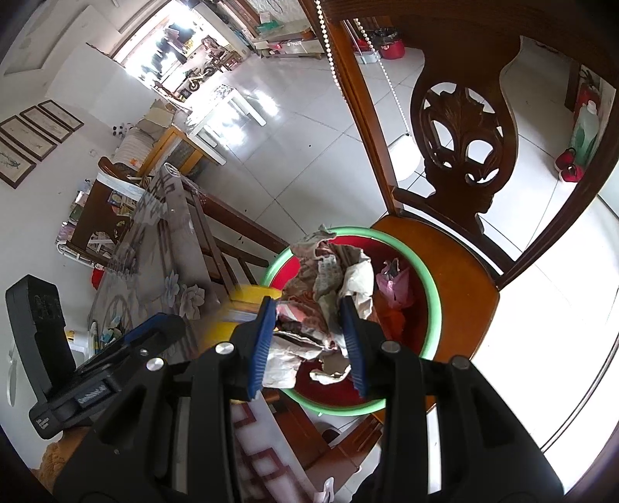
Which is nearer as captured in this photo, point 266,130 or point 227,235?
point 227,235

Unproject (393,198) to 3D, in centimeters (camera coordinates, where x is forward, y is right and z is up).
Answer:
(51.6, 19.6, 10.1)

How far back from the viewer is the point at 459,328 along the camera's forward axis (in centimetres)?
39.2

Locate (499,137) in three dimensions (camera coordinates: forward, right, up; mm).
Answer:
(190, 225, 123)

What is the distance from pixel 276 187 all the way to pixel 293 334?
1413 millimetres

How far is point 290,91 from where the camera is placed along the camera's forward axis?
1.93m

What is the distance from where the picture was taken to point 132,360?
0.333 feet

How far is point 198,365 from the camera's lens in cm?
6.6

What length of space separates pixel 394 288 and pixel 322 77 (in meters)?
2.15

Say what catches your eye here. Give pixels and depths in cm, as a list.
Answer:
- crumpled paper wad (329, 283): 11.7 cm
- floral cloth (155, 263): 41.6 cm
- pink wrapper (395, 283): 26.8 cm

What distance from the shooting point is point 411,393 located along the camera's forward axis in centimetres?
5.2

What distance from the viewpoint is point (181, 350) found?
0.932ft

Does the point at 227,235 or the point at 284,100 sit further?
the point at 284,100

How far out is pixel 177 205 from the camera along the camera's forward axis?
471mm

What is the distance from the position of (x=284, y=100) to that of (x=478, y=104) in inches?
82.75

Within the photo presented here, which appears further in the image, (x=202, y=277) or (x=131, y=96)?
(x=131, y=96)

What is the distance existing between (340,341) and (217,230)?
156.2 centimetres

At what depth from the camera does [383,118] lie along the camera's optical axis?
1236 mm
